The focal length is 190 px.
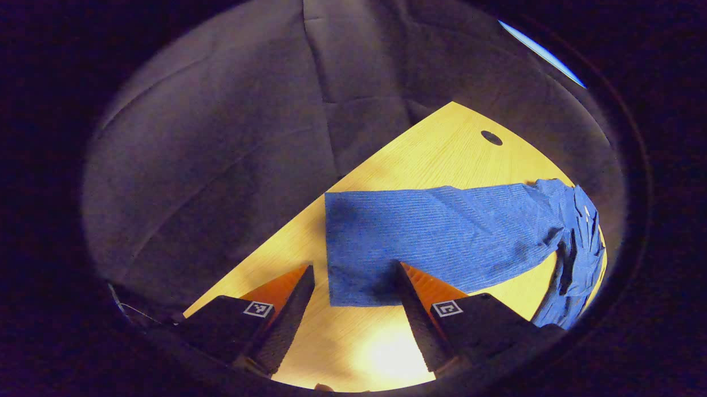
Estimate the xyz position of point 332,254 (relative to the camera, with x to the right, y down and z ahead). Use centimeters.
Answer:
(-2.0, 5.9, 16.2)

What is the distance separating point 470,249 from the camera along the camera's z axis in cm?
15.2

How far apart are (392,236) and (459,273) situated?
8.0cm

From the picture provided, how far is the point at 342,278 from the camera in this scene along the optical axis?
0.484 ft

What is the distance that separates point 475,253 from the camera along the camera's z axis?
0.148 meters

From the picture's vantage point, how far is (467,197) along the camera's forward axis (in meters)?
0.186

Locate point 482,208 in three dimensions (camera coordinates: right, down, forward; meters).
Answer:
(0.152, 0.012, 0.177)

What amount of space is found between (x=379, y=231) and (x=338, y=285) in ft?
0.228

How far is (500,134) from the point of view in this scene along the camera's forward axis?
26.9 centimetres

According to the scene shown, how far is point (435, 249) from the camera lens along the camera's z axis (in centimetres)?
15.7

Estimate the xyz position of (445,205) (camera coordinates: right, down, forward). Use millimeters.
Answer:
(101, 8, 183)

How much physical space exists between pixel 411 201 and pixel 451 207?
0.152 ft

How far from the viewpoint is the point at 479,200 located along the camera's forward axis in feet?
0.604

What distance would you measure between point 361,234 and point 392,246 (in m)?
0.032

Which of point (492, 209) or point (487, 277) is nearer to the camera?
point (487, 277)

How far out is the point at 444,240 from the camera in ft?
0.529

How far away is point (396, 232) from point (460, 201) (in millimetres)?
88

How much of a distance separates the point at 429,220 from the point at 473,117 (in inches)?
12.51

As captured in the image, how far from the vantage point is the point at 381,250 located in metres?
0.162
